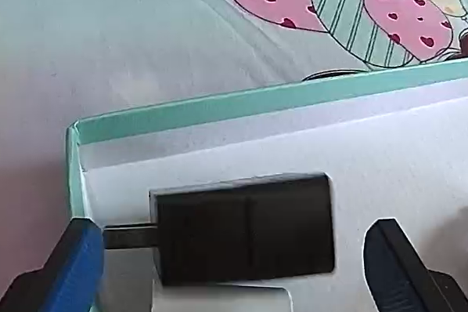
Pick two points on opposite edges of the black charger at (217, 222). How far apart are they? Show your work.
True size ≈ 2.7 cm
Edges: (214, 187), (224, 281)
Apparent size = sqrt((224 - 214)^2 + (281 - 187)^2) = 95 px
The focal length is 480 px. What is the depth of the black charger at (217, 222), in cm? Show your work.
Depth = focal length * true size / apparent size = 480 * 2.7 / 95 = 13.6 cm
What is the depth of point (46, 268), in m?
0.090
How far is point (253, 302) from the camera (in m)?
0.130
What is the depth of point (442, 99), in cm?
23.0
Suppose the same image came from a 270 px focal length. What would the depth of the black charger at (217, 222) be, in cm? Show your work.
Depth = focal length * true size / apparent size = 270 * 2.7 / 95 = 7.7 cm
